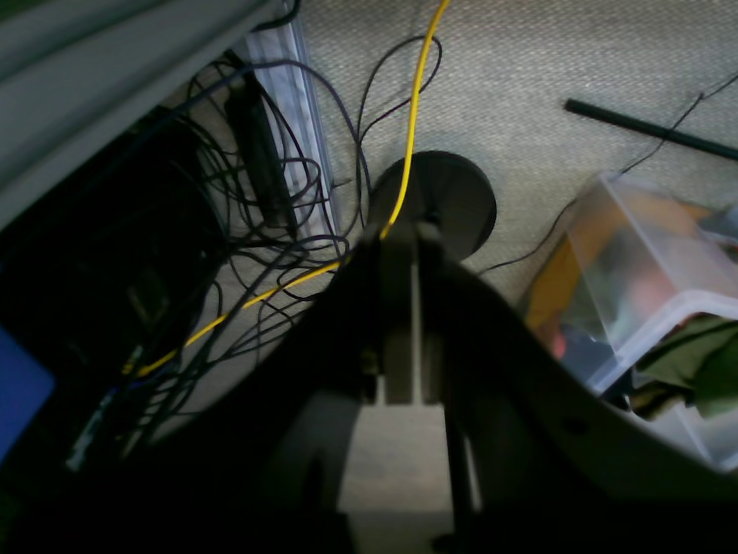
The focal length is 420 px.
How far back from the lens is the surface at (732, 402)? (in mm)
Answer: 573 millimeters or so.
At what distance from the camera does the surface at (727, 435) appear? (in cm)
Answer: Somewhere near 70.9 centimeters.
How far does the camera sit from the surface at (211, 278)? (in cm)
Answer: The depth is 70.8 centimeters.
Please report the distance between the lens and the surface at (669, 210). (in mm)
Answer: Depth: 601 millimeters.
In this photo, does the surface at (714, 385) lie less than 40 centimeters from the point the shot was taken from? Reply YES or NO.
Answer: NO.
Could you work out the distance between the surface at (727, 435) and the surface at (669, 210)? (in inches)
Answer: Somewhere around 18.0 inches.
